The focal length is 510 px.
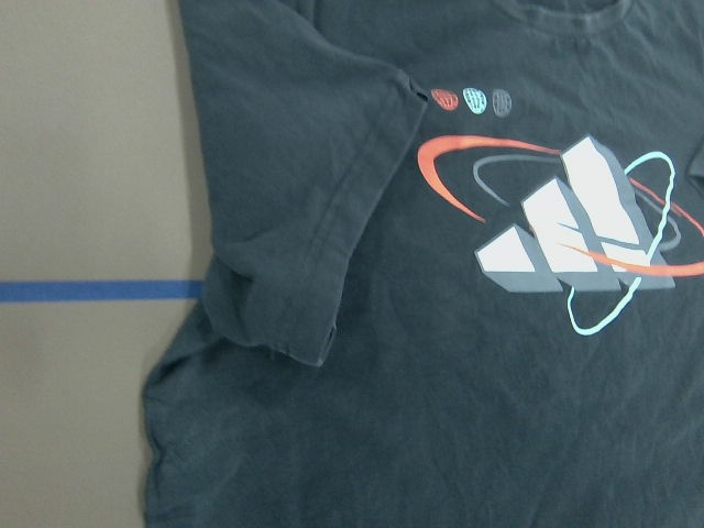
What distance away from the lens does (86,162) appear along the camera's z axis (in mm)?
258

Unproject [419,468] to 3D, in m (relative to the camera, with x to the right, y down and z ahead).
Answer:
(0.038, 0.113, 0.288)

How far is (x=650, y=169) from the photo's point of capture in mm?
389

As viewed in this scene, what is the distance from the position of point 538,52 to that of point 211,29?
0.227 metres

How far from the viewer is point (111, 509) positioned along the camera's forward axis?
0.239 metres

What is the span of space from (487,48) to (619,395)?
25.1 centimetres

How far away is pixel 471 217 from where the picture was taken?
1.074 feet

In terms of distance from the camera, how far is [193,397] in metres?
0.254

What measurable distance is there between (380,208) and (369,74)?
3.14 inches

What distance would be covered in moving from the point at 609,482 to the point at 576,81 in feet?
0.915

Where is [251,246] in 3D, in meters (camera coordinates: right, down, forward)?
(-0.051, -0.010, 0.260)

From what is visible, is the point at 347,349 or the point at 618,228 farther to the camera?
the point at 618,228

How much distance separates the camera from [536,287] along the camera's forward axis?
13.29 inches

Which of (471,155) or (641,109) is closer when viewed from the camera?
(471,155)

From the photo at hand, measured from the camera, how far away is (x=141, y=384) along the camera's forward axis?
0.251 m

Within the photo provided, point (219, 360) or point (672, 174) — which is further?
point (672, 174)

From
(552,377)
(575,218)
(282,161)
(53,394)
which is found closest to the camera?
(53,394)

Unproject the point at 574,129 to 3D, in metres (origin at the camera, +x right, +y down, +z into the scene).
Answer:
(0.160, -0.099, 0.368)

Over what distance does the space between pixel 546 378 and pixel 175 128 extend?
0.881ft

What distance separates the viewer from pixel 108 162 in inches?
10.32

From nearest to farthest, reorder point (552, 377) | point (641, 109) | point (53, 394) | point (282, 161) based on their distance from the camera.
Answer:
point (53, 394), point (282, 161), point (552, 377), point (641, 109)

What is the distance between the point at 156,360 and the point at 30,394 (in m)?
0.056

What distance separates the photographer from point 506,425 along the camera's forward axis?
0.310 metres
